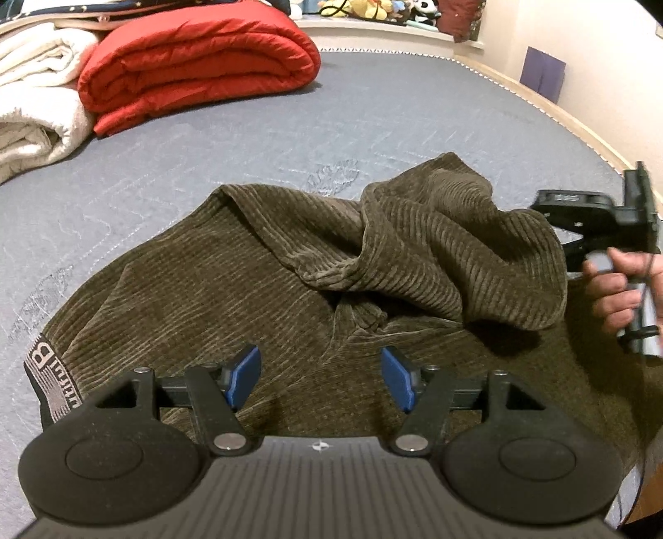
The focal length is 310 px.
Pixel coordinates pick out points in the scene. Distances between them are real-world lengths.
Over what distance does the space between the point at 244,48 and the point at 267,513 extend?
2.337 ft

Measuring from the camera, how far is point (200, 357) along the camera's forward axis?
0.723 ft

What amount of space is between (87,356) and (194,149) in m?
0.388

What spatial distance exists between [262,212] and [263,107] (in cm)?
41.7

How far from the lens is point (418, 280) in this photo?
0.228m

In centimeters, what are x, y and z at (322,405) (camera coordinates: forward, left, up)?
(19.9, 0.1, -8.7)

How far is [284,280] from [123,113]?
0.612 m

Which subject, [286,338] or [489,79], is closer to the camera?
[286,338]

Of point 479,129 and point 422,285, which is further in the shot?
point 479,129

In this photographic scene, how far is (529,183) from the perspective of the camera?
1.430 feet

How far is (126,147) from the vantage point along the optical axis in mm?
488

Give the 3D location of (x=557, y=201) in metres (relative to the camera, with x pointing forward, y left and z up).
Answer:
(0.212, -0.209, 0.068)

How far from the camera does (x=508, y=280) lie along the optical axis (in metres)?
0.212

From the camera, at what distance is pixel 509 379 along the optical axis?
82 mm

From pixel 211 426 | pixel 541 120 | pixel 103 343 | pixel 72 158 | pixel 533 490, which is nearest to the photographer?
pixel 533 490

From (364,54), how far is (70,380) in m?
1.301

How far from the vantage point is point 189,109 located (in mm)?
596

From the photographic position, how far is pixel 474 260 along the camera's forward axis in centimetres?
22.6

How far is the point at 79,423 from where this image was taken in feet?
0.173

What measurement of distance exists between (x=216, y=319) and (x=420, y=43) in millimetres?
1409

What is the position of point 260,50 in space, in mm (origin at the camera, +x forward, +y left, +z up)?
(511, 136, 481)

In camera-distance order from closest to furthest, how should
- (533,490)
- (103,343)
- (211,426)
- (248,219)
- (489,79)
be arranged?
(533,490) → (211,426) → (103,343) → (248,219) → (489,79)
